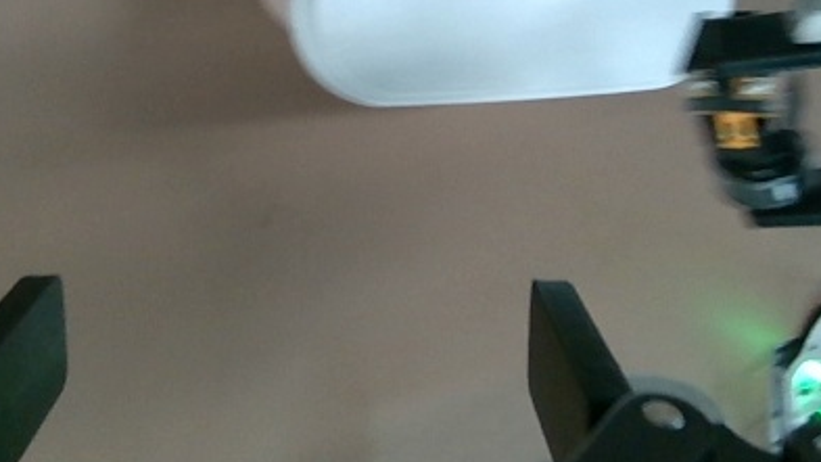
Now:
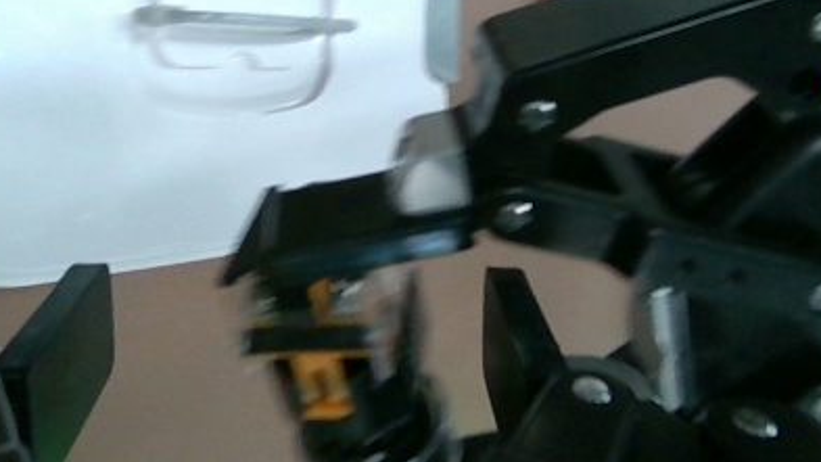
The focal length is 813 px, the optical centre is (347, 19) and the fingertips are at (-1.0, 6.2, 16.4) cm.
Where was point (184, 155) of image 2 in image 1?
[507, 16]
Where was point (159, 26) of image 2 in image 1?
out of view
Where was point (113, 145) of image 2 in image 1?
[456, 6]
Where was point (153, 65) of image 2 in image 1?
out of view
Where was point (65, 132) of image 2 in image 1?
out of view
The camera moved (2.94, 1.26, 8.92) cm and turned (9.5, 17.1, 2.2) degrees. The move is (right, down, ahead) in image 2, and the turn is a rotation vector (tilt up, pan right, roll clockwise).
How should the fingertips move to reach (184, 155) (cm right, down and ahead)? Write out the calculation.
In image 1: (507, 16)
Lens distortion: small
Without the rotation = (507, 16) rotated by (-9.5, -17.1, -2.2) degrees = (264, 151)
Disparity in x = 264 - 184 = 80 px
Pixels from centre = 264 - 347 = -83 px
Depth = (focal length * move right - pixels from centre * move ahead) / disparity = (813 * 2.94 - (-83) * 8.92) / 80 = (2390.22 - (-740.36)) / 80 = 3130.58 / 80 = 39.1 cm
Right of the camera = (x - centre x) * depth / focal length = (184 - 347) * 39.1 / 813 = -7.8 cm
Down from the camera = (y - centre y) * depth / focal length = (155 - 19) * 39.1 / 813 = 6.5 cm
From the fingertips = (right, down, depth) - fingertips = (-7.8, 6.5, 39.1) - (-1.0, 6.2, 16.4) = (-6.8, 0.3, 22.7) cm
Would the fingertips close on that exact spot? no
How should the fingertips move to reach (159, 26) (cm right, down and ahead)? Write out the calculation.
In image 1: out of view, so can't triangulate
Depth: about 38.0 cm
Right of the camera = (x - centre x) * depth / focal length = (159 - 347) * 38.0 / 813 = -8.8 cm
Down from the camera = (y - centre y) * depth / focal length = (26 - 19) * 38.0 / 813 = 0.3 cm
From the fingertips = (right, down, depth) - fingertips = (-8.8, 0.3, 38.0) - (-1.0, 6.2, 16.4) = (-7.8, -5.9, 21.6) cm
Would the fingertips close on that exact spot? no
